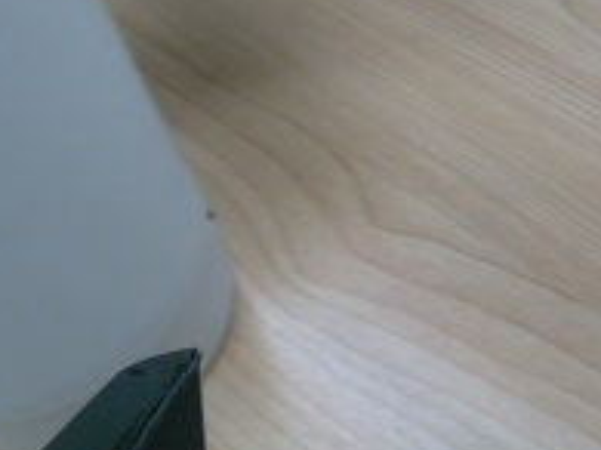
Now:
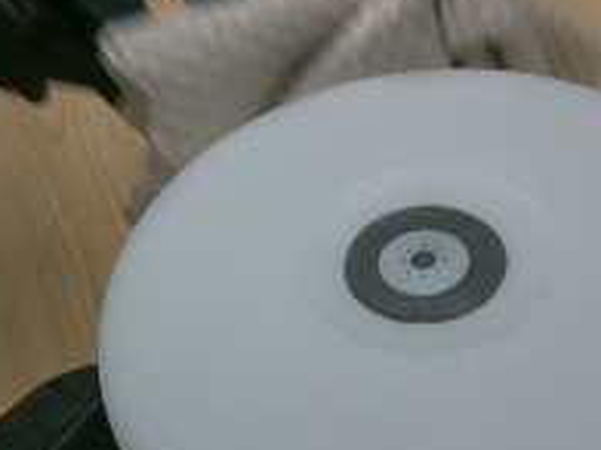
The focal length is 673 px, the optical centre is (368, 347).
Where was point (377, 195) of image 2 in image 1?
out of view
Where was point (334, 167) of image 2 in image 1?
out of view
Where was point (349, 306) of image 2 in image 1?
out of view
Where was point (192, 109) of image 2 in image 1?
out of view
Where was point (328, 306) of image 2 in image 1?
out of view
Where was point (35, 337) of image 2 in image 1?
out of view
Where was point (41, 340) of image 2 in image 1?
out of view
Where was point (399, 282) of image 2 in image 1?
out of view
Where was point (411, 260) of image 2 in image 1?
out of view
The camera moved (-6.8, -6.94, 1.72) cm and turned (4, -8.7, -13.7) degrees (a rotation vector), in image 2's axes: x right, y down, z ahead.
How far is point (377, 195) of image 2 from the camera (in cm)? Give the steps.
Same point in image 1: out of view, so can't triangulate
Depth ≈ 7.5 cm
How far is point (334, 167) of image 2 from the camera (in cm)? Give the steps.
Same point in image 1: out of view, so can't triangulate
Depth ≈ 7.8 cm
